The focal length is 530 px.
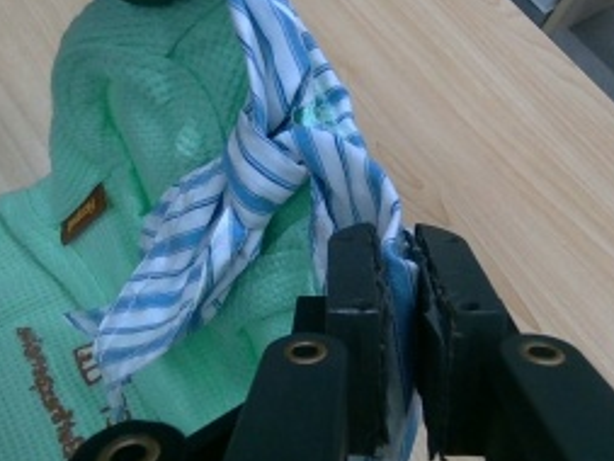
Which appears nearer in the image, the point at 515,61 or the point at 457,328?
the point at 457,328

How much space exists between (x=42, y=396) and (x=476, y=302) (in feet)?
0.590

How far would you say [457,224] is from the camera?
0.922ft

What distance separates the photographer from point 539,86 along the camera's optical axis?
13.77 inches

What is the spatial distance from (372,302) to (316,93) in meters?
0.051

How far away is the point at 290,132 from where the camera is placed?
0.336 feet

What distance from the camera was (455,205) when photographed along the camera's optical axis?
0.287m

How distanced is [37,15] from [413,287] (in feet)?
0.946

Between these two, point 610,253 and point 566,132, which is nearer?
point 610,253

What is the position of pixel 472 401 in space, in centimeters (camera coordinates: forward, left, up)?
(7.1, -2.3, -2.4)

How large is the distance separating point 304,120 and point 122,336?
57 mm

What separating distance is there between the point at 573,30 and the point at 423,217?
133.8cm

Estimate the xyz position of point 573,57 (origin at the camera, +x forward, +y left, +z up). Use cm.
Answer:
(128.0, -67.4, 43.9)

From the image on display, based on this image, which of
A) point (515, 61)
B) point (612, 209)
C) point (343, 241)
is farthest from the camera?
point (515, 61)

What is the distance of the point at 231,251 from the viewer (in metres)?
0.105

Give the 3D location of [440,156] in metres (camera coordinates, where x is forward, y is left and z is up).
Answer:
(0.302, -0.078, 0.043)

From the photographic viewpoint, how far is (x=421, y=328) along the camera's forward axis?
0.081 metres

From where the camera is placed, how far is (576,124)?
1.112 ft

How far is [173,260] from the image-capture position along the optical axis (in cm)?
10.9

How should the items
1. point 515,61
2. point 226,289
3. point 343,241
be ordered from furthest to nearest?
point 515,61
point 226,289
point 343,241

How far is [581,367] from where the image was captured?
0.061 meters

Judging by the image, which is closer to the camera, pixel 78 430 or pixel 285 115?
pixel 285 115

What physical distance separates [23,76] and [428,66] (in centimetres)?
22.9
